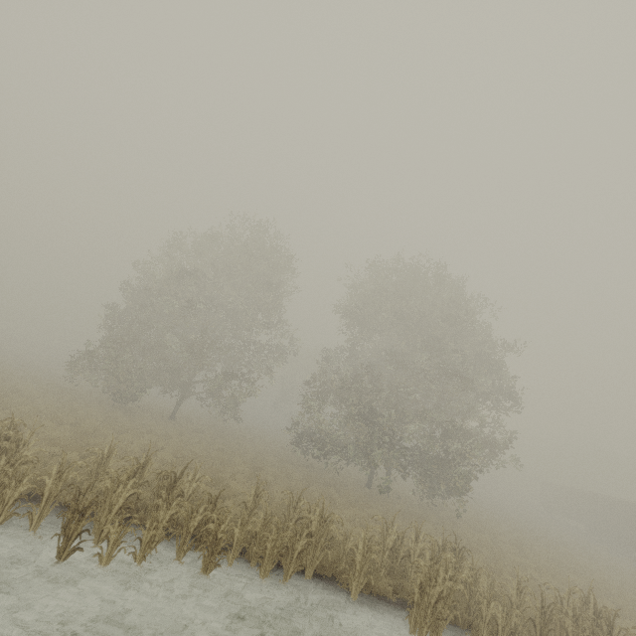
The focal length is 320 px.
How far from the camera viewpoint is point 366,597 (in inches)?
349

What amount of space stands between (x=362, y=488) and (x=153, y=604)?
60.7 ft

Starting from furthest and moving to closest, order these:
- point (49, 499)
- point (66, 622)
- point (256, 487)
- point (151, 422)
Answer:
point (151, 422) > point (256, 487) > point (49, 499) > point (66, 622)

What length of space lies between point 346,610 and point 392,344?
70.4 feet

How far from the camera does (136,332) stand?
25156 mm

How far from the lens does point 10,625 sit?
5012mm

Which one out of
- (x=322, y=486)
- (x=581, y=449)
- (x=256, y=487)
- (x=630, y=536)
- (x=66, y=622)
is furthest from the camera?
(x=581, y=449)

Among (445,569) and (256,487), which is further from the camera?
(256,487)

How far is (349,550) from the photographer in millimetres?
9820

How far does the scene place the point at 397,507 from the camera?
65.1ft

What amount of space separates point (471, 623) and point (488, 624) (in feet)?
3.40

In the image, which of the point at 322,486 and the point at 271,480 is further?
the point at 322,486

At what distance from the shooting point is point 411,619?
311 inches

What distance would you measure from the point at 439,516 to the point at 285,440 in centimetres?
2318

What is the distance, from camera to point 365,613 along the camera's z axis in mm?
8195

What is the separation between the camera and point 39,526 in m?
7.04

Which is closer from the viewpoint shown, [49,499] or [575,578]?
[49,499]

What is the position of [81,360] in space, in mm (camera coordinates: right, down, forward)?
(-18323, 3279, 24688)
